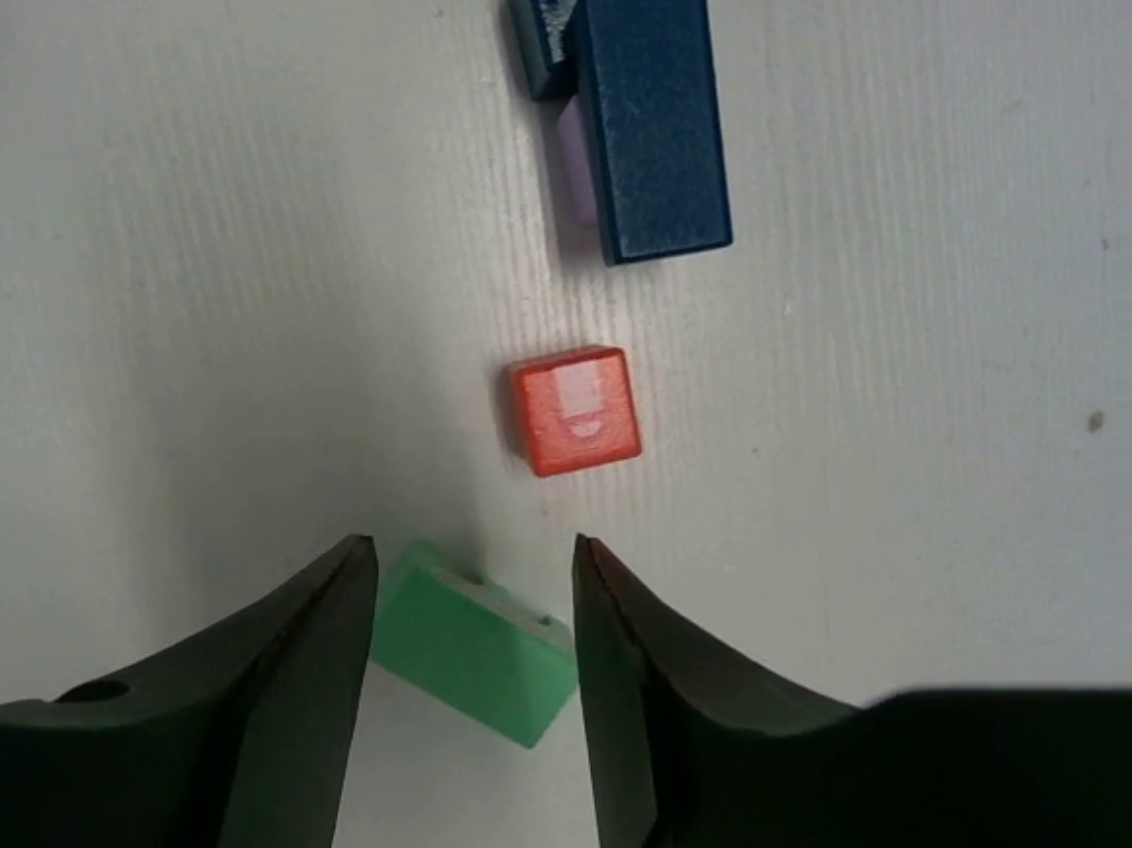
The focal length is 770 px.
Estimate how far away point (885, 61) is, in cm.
21.9
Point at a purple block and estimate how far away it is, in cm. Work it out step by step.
Position in the image: (575, 156)
Edges: (567, 106), (587, 226)
Size in pixels = √((587 - 567)² + (226 - 106)²) = 122 px
True size ≈ 3.2 cm
Depth = focal length × true size / size in pixels = 770 × 3.2 / 122 = 20.2 cm
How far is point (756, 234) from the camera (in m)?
0.226
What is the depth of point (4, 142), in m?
0.205
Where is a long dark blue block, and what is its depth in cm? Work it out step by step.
Position in the image: (642, 52)
Edges: (586, 130), (717, 114)
Size in pixels = √((717 - 586)² + (130 - 114)²) = 132 px
True size ≈ 3.0 cm
Depth = focal length × true size / size in pixels = 770 × 3.0 / 132 = 17.5 cm
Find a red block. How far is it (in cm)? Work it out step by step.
Position in the image: (575, 405)
Edges: (565, 354), (588, 466)
Size in pixels = √((588 - 565)² + (466 - 354)²) = 114 px
True size ≈ 3.0 cm
Depth = focal length × true size / size in pixels = 770 × 3.0 / 114 = 20.3 cm
